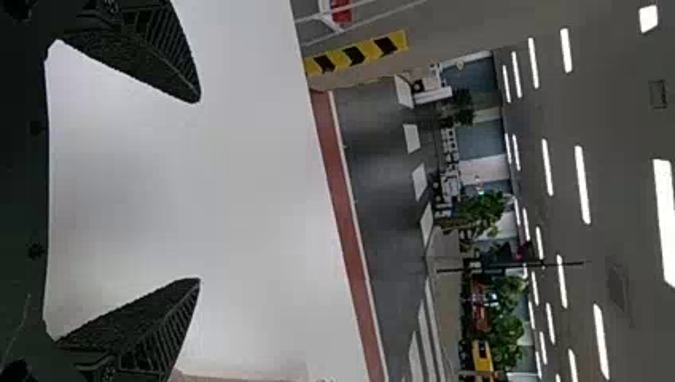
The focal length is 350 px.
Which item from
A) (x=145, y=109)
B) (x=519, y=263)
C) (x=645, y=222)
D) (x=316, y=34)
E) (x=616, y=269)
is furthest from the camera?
(x=519, y=263)

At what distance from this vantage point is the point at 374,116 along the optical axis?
452.0 cm

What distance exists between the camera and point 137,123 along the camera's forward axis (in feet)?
0.85

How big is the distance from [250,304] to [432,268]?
6.67m

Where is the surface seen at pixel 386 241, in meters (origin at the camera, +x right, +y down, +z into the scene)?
(0.575, 0.615, 4.113)

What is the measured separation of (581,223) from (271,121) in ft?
22.91

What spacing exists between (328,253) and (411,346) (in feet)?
14.81

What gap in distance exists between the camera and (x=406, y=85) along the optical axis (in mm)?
7720

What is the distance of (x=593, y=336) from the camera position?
6.16 metres

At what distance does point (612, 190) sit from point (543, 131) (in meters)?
3.65

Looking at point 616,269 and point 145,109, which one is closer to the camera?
point 145,109

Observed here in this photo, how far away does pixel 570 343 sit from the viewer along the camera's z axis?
25.316 feet

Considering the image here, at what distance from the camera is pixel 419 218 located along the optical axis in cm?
657.9

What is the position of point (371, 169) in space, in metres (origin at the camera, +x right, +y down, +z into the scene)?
(0.392, -0.231, 3.989)

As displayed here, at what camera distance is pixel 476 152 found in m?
12.84

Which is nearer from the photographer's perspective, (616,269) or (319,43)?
(319,43)

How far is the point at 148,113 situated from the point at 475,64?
13.94m

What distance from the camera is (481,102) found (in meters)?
12.59

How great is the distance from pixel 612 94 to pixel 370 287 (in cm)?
364.8

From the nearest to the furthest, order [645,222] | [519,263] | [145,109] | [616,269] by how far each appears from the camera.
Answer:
[145,109]
[645,222]
[616,269]
[519,263]

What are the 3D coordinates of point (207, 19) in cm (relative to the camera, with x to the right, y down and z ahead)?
(-13.1, -17.1, 34.5)

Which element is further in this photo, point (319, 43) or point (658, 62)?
point (658, 62)

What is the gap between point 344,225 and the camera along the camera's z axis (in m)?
2.94
